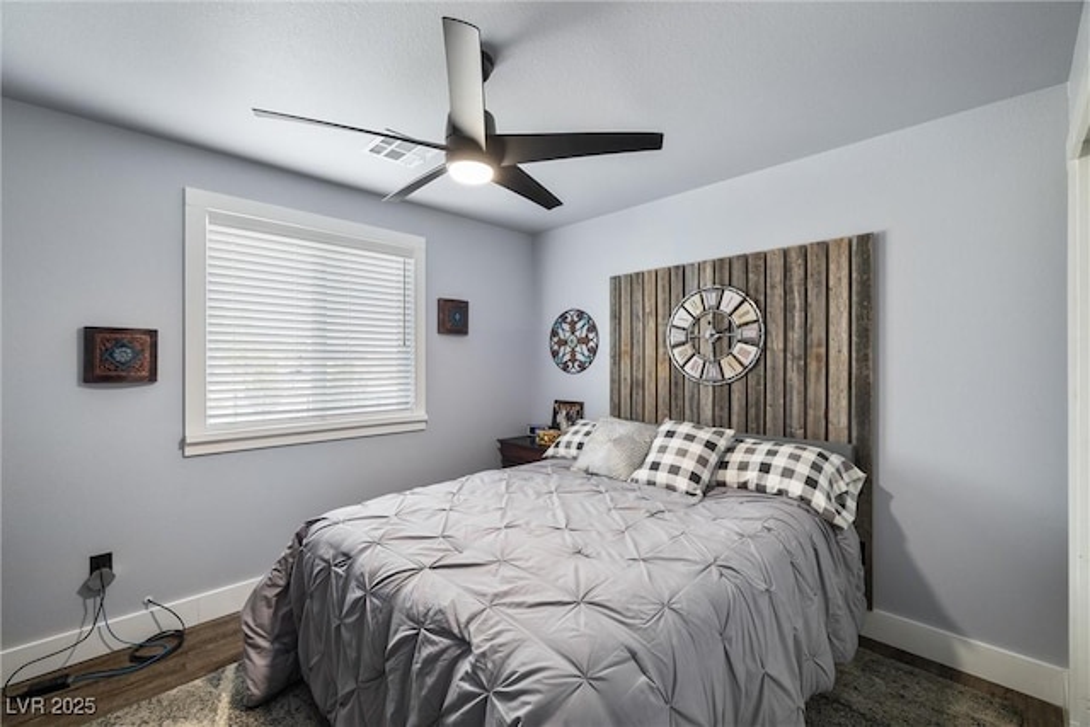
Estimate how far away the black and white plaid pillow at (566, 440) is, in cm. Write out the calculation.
Endpoints: (543, 458), (595, 422)
Physical size ≈ 41.9 cm
Apparent size = √((595 - 543)² + (458 - 422)²) = 63 px
Focal length ≈ 480 px
Distance = focal length · physical size / apparent size = 480 · 41.9 / 63 = 319.2 cm
